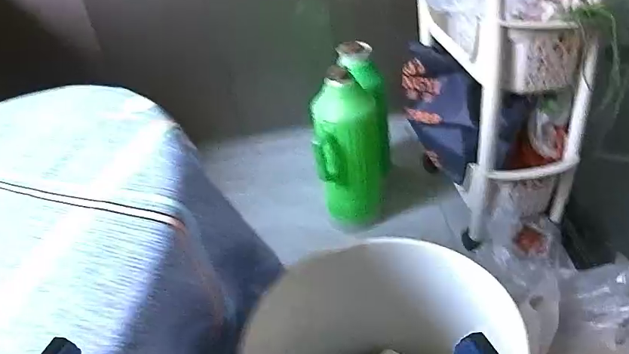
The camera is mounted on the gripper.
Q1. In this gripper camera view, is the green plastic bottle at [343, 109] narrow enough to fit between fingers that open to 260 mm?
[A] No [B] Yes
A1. B

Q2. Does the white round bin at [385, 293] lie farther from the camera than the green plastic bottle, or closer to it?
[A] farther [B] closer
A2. B

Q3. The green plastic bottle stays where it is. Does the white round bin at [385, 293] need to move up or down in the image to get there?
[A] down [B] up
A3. B

